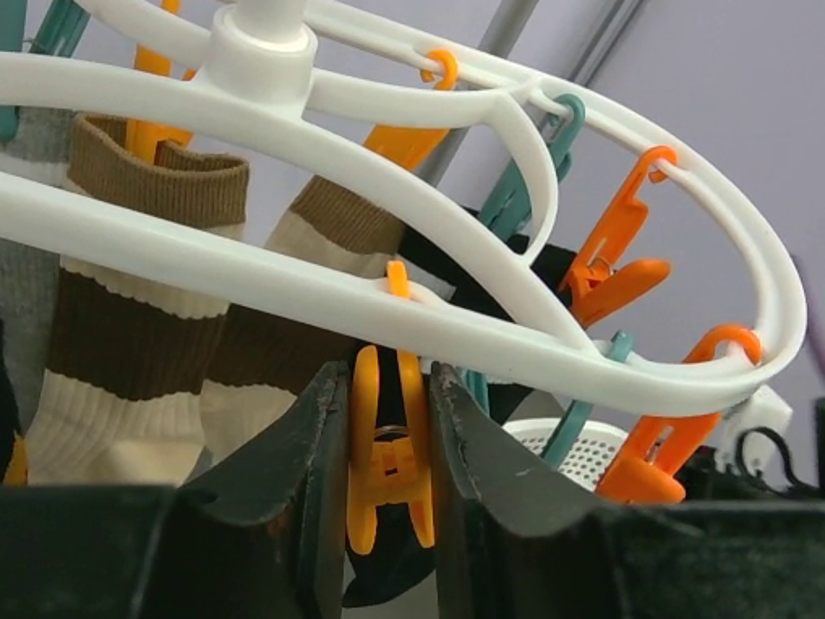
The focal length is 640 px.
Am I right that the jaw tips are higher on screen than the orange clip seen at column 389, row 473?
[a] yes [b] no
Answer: a
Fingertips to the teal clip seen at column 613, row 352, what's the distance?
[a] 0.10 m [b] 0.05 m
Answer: b
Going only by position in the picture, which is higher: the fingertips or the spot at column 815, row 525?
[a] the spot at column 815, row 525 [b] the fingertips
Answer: b
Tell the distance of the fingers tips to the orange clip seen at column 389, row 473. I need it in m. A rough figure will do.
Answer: 0.03 m
